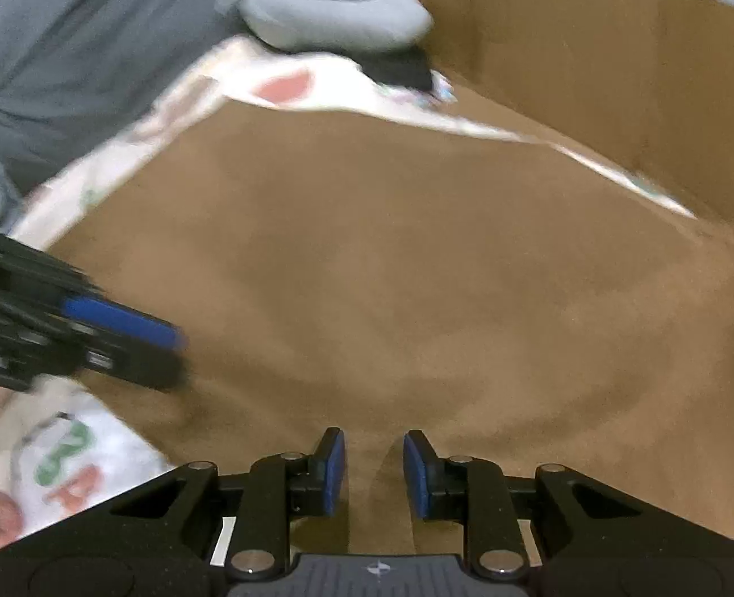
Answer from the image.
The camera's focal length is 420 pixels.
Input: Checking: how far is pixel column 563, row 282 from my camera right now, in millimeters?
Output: Roughly 231 millimeters from the viewpoint.
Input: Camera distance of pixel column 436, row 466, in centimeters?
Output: Approximately 9.9 centimeters.
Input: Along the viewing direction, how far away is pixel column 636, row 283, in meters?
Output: I'd say 0.223 meters.
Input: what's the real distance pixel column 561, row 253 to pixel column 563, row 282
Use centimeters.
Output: Straight line: 2.7 centimeters.
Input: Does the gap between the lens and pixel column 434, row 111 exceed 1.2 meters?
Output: No
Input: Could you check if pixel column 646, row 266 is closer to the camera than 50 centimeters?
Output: Yes
